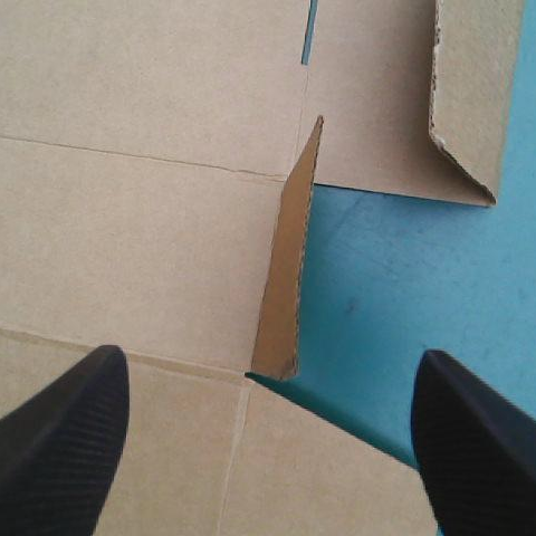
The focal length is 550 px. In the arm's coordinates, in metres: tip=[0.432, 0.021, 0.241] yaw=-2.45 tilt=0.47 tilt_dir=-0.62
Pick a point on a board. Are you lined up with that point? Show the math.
Board: pixel (99, 201)
Going straight down, the gripper lands at: (304, 334)
Gap right in the image ≈ -0.110 m
Gap up in the image ≈ 0.066 m
Image right, in the arm's axes = (cos(yaw), sin(yaw)) = (cos(-2.45), sin(-2.45)) = (-0.770, -0.638)
Image up, in the arm's axes = (-sin(yaw), cos(yaw)) = (0.638, -0.770)
Move = gap right × image right + gap up × image up = -0.110 × (-0.770, -0.638) + 0.066 × (0.638, -0.770) = (0.127, 0.019) m
Goal = tip + move = (0.432, 0.021) + (0.127, 0.019) = (0.559, 0.040) m
Length of the move = √(0.127² + 0.019²) = 0.128 m
Lined up (within 0.02 m)? 0.128 ≥ 0.02, so no
